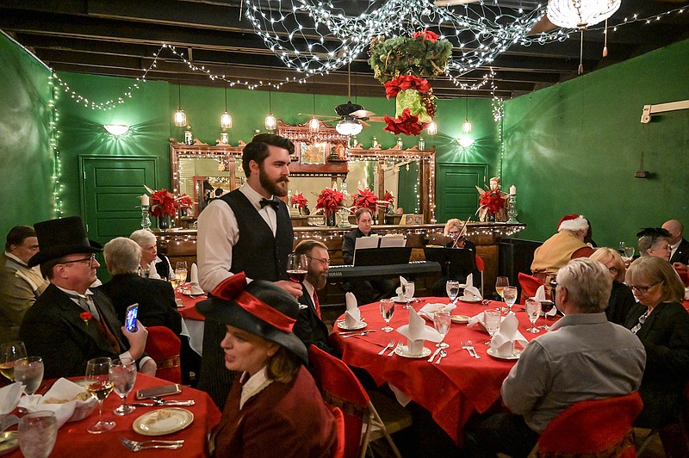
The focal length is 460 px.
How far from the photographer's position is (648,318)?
8.85ft

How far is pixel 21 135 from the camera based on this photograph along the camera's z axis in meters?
6.42

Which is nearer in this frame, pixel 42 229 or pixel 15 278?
pixel 42 229

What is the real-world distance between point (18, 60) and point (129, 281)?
16.9ft

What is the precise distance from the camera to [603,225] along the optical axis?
7.75 metres

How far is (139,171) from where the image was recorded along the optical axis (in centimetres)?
880

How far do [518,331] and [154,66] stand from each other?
7.73m

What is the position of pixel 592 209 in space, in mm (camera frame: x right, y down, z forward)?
(4273, -334, 7977)

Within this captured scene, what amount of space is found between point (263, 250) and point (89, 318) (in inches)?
38.5

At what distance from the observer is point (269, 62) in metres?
7.65

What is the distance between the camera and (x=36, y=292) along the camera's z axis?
3.82m

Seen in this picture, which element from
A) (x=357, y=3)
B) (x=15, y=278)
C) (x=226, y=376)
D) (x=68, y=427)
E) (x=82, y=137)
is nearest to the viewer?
(x=68, y=427)

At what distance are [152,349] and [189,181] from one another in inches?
265

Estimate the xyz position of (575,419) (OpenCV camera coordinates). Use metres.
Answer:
(0.89, 0.74, 1.78)

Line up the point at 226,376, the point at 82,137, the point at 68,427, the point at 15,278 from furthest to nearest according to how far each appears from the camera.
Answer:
the point at 82,137 > the point at 15,278 > the point at 226,376 > the point at 68,427

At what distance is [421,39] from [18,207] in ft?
19.1

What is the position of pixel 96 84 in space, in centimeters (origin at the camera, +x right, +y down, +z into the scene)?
(-450, -261, 837)

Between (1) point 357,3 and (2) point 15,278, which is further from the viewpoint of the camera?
(1) point 357,3

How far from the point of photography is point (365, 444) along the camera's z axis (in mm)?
2197

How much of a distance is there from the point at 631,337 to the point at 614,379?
0.73 feet

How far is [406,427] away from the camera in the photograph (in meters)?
2.79

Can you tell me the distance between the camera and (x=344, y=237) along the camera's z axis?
646 cm

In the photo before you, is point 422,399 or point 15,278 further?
point 15,278
